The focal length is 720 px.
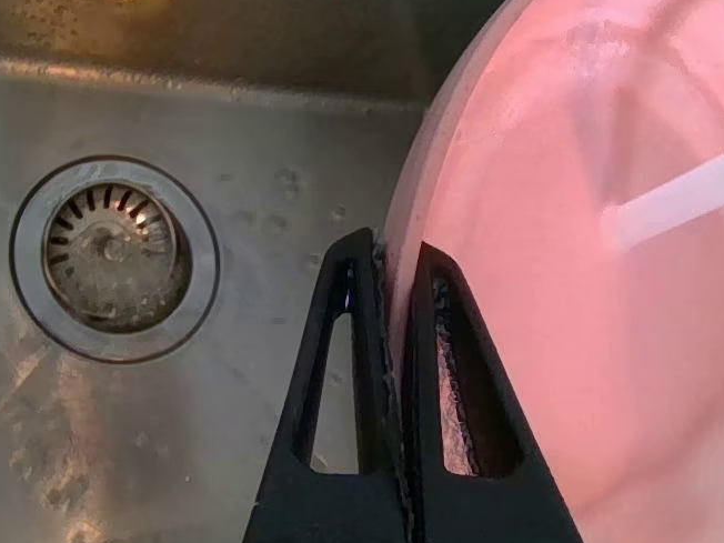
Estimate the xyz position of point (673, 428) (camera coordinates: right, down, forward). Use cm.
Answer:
(8.1, 4.1, 19.4)

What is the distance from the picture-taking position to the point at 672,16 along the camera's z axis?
17.6 cm

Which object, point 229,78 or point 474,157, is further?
point 229,78

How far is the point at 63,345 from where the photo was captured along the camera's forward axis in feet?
1.151

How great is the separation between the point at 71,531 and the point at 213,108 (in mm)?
239

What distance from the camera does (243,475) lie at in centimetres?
39.5

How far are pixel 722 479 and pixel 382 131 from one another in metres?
0.327

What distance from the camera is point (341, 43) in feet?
1.285

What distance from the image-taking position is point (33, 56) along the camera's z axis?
0.351m

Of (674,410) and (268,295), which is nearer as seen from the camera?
(674,410)

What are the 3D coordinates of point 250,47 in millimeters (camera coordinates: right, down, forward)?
(-60, -119, 382)

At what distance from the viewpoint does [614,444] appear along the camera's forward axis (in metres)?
0.183

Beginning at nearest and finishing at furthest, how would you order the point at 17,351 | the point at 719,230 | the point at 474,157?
the point at 474,157 → the point at 719,230 → the point at 17,351

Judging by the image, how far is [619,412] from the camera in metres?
0.183

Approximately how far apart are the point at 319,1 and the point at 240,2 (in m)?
0.038

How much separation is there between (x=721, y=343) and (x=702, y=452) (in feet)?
0.098

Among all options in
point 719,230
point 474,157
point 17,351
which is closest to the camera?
point 474,157

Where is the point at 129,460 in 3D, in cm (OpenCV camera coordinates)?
(-11.9, 9.6, 35.9)

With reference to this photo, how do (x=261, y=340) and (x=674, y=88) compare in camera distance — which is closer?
(x=674, y=88)

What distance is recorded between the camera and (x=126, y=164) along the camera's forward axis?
382 mm

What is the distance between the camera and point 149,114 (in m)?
0.391

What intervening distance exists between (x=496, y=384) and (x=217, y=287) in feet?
1.047

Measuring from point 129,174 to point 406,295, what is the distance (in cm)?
30.6
